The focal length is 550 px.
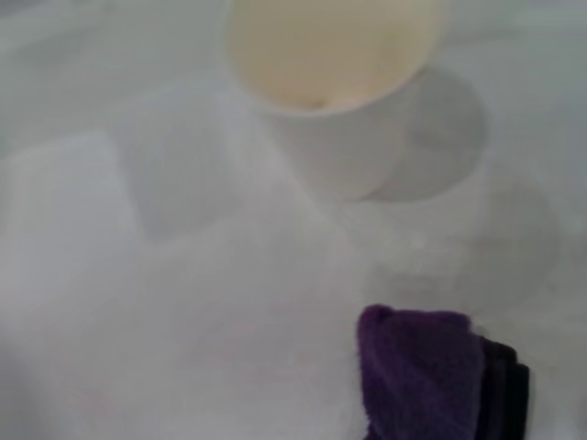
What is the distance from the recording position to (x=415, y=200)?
0.759 feet

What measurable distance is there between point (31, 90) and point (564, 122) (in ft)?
0.86

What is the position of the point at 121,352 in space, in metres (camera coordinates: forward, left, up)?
(0.227, 0.072, -0.053)

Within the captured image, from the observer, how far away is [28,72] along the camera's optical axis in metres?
0.30

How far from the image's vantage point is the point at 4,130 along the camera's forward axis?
0.29m

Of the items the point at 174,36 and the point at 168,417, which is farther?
the point at 174,36

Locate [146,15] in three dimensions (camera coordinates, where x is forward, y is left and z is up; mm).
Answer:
(308, 84, 114)

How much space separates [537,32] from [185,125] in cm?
16.9

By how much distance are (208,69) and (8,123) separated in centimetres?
10.8

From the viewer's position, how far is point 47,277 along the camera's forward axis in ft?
0.81

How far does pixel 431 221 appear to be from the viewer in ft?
0.74

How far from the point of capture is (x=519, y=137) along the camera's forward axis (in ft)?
0.77

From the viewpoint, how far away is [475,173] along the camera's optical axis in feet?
0.76

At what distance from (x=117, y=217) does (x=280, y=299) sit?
8.7 centimetres

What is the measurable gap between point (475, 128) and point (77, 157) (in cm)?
18.7

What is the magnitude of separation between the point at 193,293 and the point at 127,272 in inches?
1.30

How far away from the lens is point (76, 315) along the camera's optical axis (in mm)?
237

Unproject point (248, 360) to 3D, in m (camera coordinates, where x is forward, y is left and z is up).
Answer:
(0.217, 0.020, -0.054)

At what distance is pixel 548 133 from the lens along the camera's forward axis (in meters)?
0.23
